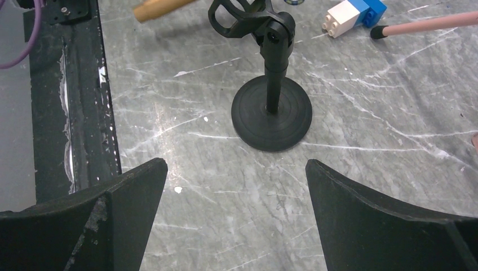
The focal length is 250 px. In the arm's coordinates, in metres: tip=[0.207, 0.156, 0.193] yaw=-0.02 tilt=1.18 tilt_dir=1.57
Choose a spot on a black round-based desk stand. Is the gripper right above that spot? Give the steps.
Black round-based desk stand: at (271, 132)
Spot straight below the gripper: (245, 191)
Error right in the picture ~ 0.036 m
Error up in the picture ~ 0.079 m
Picture right, in the arm's axes = (cos(yaw), sin(yaw)) = (cos(-0.02), sin(-0.02)) = (1.000, -0.020)
Picture up, in the arm's axes = (-sin(yaw), cos(yaw)) = (0.020, 1.000)
Move = error right * picture right + error up * picture up = 0.036 * (1.000, -0.020) + 0.079 * (0.020, 1.000) = (0.038, 0.078) m
Goal = tip + move = (0.207, 0.156) + (0.038, 0.078) = (0.245, 0.234) m
Distance to move = sqrt(0.038**2 + 0.078**2) = 0.087 m
Lined up (within 0.02 m)? 0.087 >= 0.02, so no
